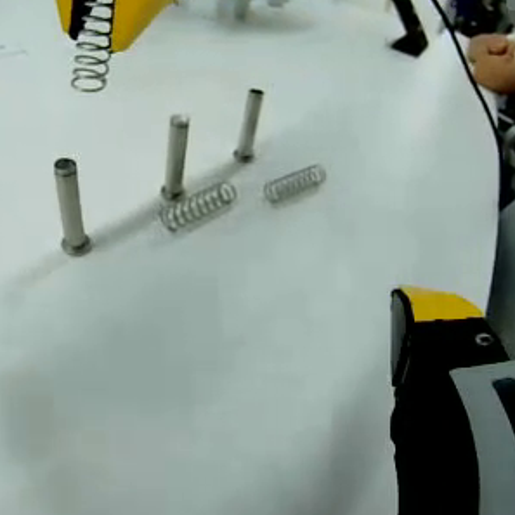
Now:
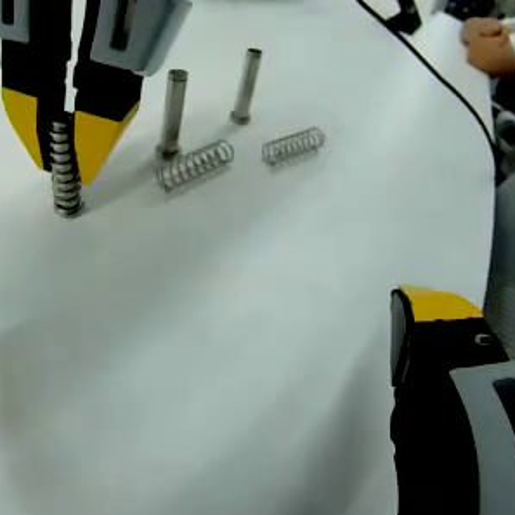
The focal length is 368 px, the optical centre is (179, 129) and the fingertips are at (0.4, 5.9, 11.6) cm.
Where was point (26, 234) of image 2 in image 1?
[35, 271]
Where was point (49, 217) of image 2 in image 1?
[57, 255]
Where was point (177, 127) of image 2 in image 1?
[181, 170]
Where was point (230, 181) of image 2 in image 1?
[233, 220]
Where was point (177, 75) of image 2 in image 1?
[180, 121]
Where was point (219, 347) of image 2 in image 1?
[220, 376]
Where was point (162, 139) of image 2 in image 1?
[167, 182]
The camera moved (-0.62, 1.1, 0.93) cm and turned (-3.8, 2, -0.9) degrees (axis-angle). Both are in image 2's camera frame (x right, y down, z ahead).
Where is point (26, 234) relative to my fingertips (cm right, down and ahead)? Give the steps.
In image 1: (35, 271)
Lens distortion: too large to triangulate
Depth by eye ≈ 17.3 cm
Right of the camera ≈ -7.9 cm
Down from the camera ≈ 5.4 cm
From the fingertips = (right, down, depth) - fingertips = (-7.9, 5.4, 17.3) - (0.4, 5.9, 11.6) = (-8.3, -0.5, 5.7) cm
Between the fingers? no
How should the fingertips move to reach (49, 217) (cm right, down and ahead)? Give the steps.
In image 1: (57, 255)
Lens distortion: too large to triangulate
Depth by eye ≈ 18.5 cm
Right of the camera ≈ -7.0 cm
Down from the camera ≈ 4.7 cm
From the fingertips = (right, down, depth) - fingertips = (-7.0, 4.7, 18.5) - (0.4, 5.9, 11.6) = (-7.4, -1.2, 6.9) cm
Between the fingers? no
